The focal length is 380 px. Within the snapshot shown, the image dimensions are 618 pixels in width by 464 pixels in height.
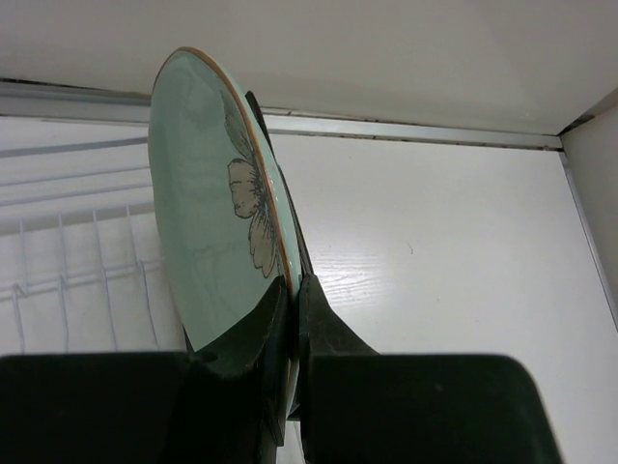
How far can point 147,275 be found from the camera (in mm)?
382

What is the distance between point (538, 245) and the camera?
0.539 metres

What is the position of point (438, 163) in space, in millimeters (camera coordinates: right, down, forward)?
(181, -100, 538)

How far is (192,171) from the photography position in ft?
0.737

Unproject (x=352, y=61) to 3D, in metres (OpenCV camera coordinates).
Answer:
(0.049, -0.200, 0.439)

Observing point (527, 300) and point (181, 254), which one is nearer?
point (181, 254)

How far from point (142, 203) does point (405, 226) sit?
0.311 m

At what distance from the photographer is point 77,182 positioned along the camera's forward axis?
393 millimetres

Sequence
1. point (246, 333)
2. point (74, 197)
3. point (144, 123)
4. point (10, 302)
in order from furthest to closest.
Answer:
1. point (144, 123)
2. point (74, 197)
3. point (10, 302)
4. point (246, 333)

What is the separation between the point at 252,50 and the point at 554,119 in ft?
1.598

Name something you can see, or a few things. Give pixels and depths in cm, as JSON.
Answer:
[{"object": "pale green plate", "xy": [208, 222], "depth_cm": 22.1}, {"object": "table", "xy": [435, 251], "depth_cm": 48.6}]

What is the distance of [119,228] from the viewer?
1.276 ft

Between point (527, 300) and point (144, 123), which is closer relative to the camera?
point (144, 123)

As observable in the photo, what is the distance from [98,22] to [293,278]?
1.208 ft

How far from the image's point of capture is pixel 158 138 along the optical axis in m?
0.242

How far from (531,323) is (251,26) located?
48.7cm

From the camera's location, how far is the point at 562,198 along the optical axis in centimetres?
58.5

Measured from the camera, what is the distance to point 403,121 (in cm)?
56.3
